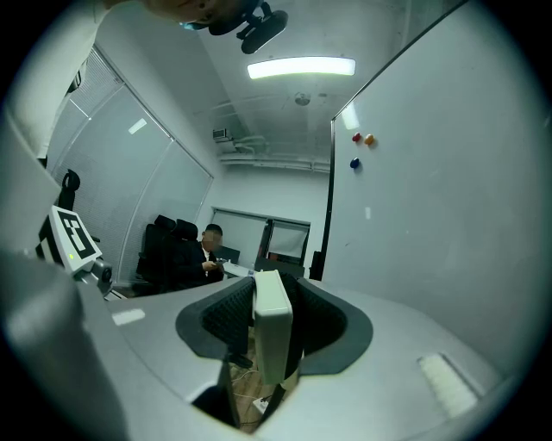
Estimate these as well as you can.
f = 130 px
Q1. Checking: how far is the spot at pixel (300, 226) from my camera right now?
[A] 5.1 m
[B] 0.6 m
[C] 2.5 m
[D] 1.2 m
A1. [C]

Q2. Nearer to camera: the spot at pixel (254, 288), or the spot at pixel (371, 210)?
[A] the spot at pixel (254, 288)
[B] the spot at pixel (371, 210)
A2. [A]

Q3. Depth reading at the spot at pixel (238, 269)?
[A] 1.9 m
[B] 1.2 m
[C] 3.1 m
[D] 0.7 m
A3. [A]

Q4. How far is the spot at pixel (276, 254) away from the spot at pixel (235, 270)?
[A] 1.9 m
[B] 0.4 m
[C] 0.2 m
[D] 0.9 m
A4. [D]

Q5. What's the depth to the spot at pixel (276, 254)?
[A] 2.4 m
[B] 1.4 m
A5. [A]

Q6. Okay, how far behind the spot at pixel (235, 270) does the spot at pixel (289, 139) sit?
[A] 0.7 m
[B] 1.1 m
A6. [A]

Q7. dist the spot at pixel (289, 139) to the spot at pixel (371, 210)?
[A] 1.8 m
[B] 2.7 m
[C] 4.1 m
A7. [B]

